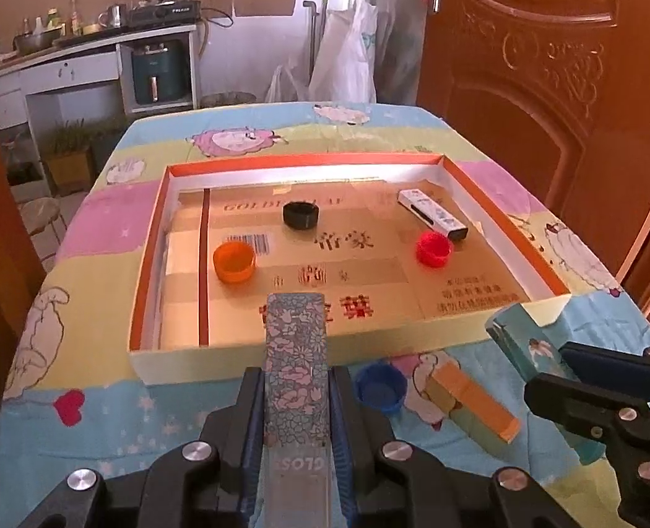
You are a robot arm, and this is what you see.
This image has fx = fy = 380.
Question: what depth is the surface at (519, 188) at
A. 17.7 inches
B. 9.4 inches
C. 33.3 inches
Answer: A

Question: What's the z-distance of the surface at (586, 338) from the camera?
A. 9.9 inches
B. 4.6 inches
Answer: A

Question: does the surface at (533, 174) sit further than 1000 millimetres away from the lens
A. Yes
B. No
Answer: B

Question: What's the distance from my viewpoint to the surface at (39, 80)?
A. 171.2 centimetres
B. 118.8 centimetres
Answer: B

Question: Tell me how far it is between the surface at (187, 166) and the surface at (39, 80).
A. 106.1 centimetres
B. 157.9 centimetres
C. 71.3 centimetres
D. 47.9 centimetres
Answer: B

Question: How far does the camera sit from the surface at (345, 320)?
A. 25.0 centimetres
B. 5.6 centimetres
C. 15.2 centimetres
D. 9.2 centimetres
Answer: A

